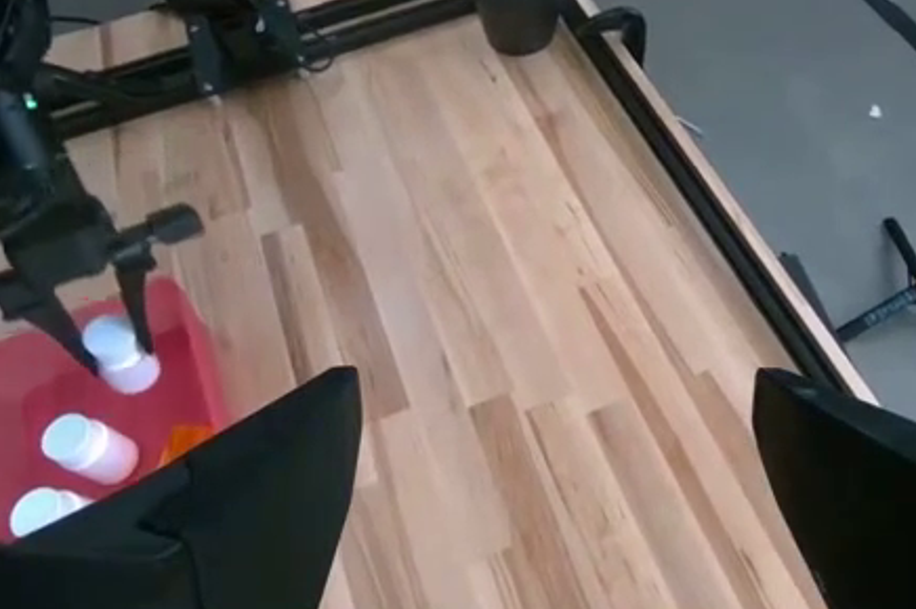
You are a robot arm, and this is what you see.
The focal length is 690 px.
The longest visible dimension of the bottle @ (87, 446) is 7 cm.
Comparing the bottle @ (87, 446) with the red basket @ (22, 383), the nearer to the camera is the bottle.
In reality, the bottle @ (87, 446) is 4 cm wide.
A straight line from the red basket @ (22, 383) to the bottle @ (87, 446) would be 14 cm long.
